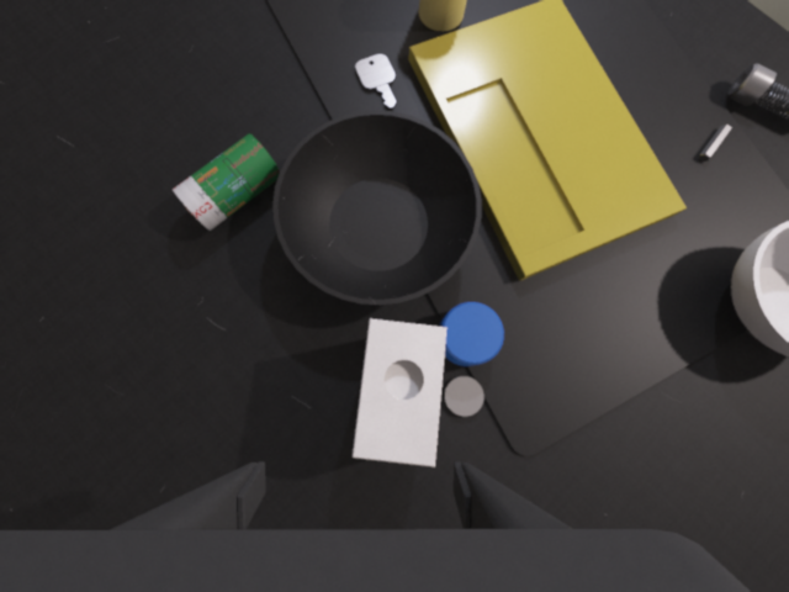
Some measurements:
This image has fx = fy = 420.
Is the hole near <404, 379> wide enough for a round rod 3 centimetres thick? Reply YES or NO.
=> NO
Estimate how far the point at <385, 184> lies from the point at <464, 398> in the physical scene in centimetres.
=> 15 centimetres
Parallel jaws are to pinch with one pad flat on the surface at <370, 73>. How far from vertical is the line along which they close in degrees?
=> 0°
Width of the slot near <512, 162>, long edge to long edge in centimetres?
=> 4 centimetres
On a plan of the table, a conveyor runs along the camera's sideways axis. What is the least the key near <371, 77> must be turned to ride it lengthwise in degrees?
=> 67°
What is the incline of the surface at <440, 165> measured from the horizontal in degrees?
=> 56°
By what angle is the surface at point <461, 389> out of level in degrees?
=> 0°
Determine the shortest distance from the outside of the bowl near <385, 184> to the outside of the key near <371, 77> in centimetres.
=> 4 centimetres
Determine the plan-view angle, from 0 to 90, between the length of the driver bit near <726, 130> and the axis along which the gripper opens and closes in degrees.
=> 50°
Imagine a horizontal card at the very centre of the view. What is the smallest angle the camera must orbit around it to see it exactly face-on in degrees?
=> 12°
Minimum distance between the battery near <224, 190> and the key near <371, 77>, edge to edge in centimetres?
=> 9 centimetres
